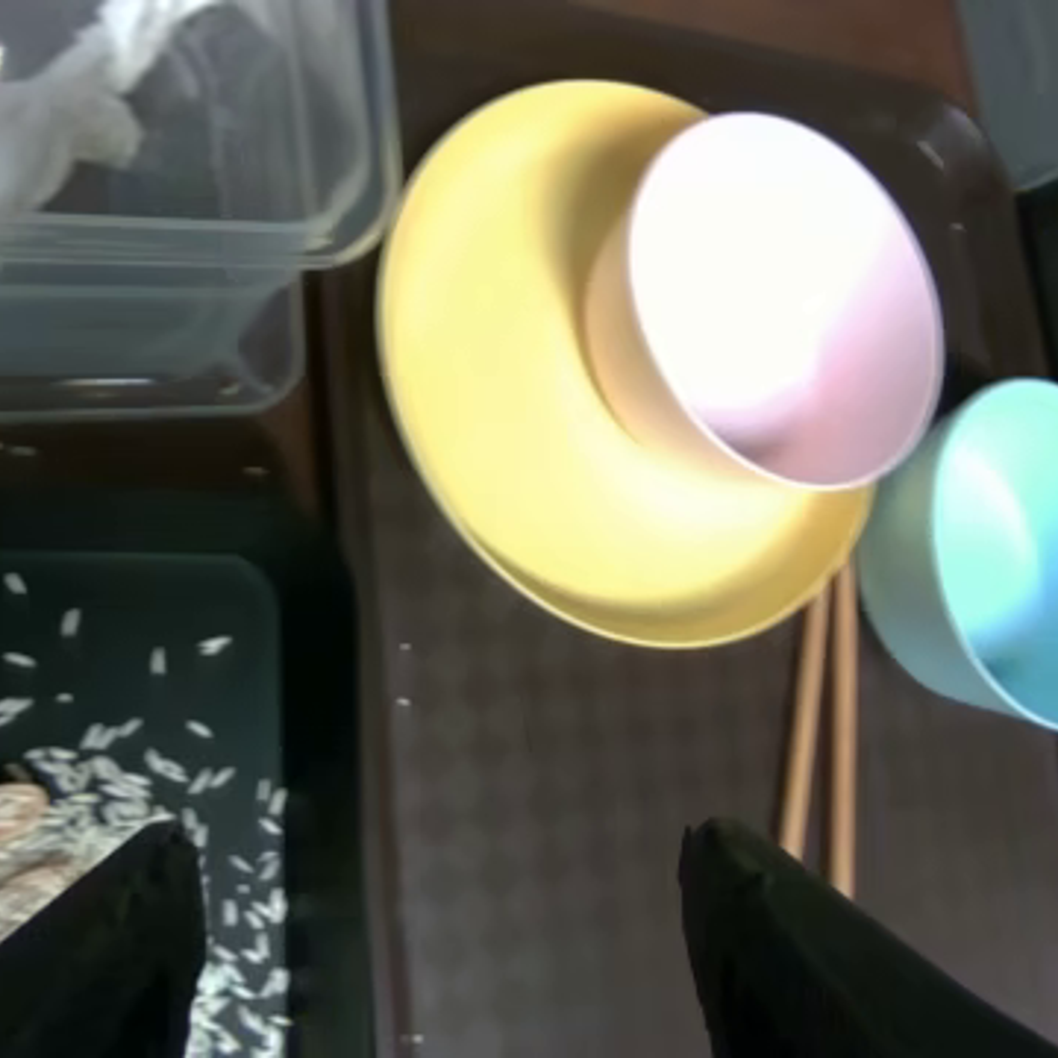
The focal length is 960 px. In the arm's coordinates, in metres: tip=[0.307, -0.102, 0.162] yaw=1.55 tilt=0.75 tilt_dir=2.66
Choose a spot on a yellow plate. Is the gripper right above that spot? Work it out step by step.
Yellow plate: pixel (671, 553)
Going straight down, the gripper lands at: (173, 776)
Gap right in the image ≈ 0.155 m
Gap up in the image ≈ 0.070 m
Image right, in the arm's axes = (cos(yaw), sin(yaw)) = (cos(1.55), sin(1.55)) = (0.021, 1.000)
Image up, in the arm's axes = (-sin(yaw), cos(yaw)) = (-1.000, 0.021)
Move = gap right · image right + gap up · image up = 0.155 · (0.021, 1.000) + 0.070 · (-1.000, 0.021) = (-0.067, 0.156) m
Target = tip + move = (0.307, -0.102) + (-0.067, 0.156) = (0.240, 0.054) m
Length of the move = √((-0.067)² + 0.156²) = 0.170 m
Lined up (within 0.02 m)? 0.170 ≥ 0.02, so no
